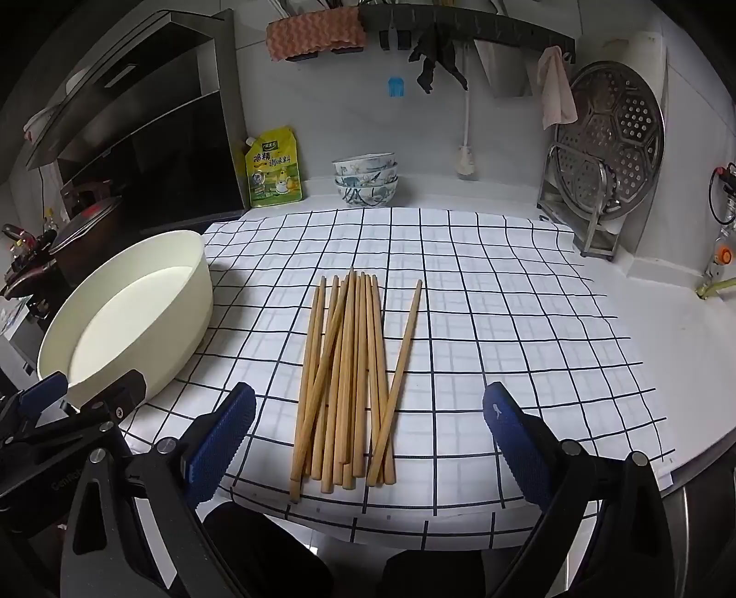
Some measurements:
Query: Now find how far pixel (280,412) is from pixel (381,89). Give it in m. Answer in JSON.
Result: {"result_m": 0.576}
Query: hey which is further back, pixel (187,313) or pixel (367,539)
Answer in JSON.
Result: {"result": "pixel (187,313)"}
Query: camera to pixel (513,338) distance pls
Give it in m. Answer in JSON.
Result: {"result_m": 0.261}
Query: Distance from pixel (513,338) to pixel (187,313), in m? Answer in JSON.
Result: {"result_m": 0.324}
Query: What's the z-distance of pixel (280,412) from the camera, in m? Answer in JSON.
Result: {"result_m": 0.215}
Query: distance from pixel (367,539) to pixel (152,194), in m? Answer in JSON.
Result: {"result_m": 0.827}
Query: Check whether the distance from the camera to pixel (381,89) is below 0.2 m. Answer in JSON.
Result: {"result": false}
